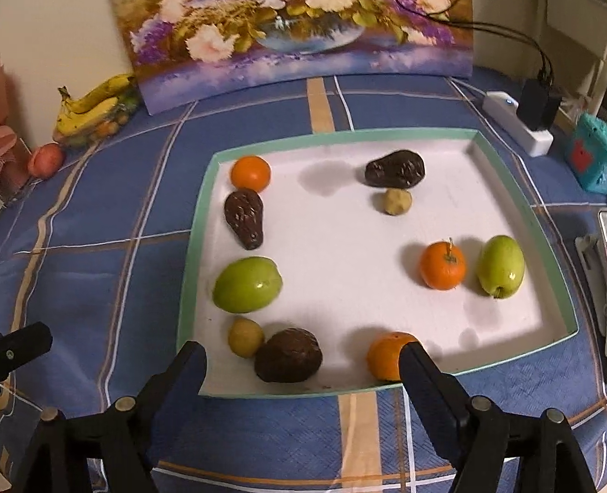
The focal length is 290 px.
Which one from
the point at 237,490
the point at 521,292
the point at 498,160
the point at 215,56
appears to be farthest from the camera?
the point at 215,56

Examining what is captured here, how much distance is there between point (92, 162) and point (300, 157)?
0.38 m

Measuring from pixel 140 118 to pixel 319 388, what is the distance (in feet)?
1.75

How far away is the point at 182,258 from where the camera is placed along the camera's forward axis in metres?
0.25

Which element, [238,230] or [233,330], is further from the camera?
[238,230]

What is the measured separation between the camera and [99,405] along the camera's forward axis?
173 mm

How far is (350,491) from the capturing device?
0.13 m

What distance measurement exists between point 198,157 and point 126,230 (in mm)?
122

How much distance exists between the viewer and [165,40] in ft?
1.13

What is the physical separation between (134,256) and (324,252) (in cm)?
19.1

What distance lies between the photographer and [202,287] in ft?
0.72

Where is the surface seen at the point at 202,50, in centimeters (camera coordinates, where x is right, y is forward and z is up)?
(-16.0, 36.7, 32.1)

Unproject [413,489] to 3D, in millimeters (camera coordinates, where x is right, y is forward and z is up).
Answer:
(70, 122, -150)

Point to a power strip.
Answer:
(520, 127)

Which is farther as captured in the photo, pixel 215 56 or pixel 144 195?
pixel 215 56

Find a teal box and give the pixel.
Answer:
(597,157)

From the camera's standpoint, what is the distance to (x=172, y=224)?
0.27 metres

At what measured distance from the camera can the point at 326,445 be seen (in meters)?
0.15

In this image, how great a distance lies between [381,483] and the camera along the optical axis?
0.422ft
